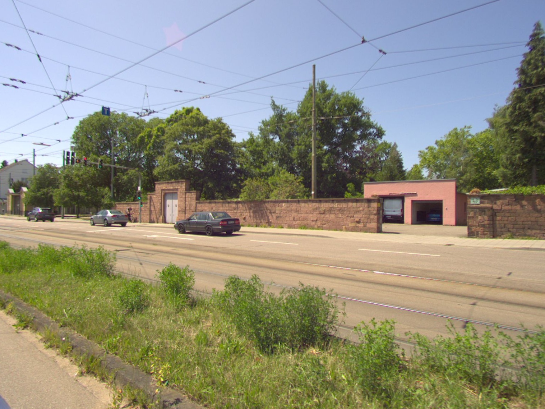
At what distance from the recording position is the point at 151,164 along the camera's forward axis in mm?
48892

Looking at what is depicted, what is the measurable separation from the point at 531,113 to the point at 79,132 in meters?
48.6

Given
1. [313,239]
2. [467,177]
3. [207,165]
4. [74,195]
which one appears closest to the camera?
[313,239]

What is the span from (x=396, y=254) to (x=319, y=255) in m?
2.68

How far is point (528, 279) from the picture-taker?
8122 millimetres

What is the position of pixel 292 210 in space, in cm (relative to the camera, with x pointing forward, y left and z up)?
(2398, -133, -37)

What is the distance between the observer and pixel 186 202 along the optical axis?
3147 centimetres

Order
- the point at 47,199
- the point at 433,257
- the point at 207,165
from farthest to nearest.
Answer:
the point at 47,199
the point at 207,165
the point at 433,257

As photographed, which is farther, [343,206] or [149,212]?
[149,212]

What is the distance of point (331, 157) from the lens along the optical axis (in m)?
40.8

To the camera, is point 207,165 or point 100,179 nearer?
point 207,165

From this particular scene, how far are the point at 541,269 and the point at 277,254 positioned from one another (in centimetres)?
754

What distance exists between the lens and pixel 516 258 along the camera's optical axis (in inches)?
458

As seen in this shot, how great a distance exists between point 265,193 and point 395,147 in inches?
1809

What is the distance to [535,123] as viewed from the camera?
20299mm

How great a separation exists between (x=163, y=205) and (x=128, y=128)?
15729 mm

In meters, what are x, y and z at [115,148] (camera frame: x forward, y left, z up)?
(47.18, 21.07, 7.22)

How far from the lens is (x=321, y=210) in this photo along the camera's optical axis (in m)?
22.5

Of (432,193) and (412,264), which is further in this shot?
(432,193)

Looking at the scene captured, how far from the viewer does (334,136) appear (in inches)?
1626

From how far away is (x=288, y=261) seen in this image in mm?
10915

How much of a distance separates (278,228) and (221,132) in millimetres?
18487

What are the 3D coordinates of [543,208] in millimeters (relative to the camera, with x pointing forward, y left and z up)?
(15845, -11664, -152)
